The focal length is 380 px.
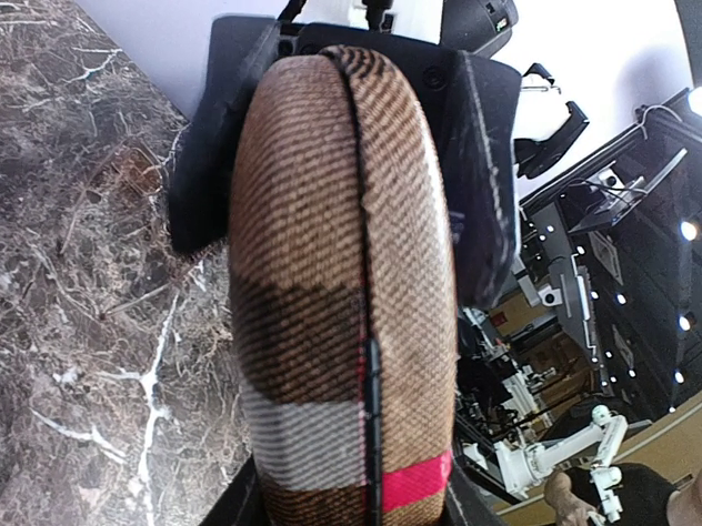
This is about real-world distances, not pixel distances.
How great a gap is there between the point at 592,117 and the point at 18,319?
0.89 metres

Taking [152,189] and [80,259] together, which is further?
[152,189]

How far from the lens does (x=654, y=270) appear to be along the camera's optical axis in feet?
12.24

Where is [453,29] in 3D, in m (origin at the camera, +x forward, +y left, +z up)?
(0.165, -0.053, 0.119)

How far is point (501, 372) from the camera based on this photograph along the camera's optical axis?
11.811ft

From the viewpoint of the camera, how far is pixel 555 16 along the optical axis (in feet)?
1.68

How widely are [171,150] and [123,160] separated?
0.324ft

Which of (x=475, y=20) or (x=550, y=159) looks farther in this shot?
(x=550, y=159)

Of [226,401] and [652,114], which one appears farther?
[652,114]

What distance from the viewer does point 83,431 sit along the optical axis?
185 mm

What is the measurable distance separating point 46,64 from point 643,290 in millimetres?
5781

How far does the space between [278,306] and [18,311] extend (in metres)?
0.25

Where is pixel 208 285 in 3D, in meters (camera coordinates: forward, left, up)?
(0.380, 0.149, -0.024)

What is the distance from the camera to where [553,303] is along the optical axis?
2.602 feet

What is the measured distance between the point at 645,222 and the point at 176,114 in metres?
5.06

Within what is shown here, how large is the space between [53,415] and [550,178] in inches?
32.91

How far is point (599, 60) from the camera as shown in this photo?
55.2 centimetres

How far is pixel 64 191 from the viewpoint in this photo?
264 millimetres

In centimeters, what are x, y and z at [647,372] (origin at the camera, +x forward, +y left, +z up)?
(424.6, -433.2, -158.0)

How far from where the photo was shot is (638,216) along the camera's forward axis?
12.699 feet

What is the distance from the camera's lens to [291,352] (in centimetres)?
4.8

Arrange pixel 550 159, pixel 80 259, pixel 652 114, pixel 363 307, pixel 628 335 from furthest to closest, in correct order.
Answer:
pixel 628 335 > pixel 652 114 > pixel 550 159 > pixel 80 259 > pixel 363 307

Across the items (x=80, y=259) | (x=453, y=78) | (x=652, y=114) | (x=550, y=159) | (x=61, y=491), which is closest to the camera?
(x=453, y=78)
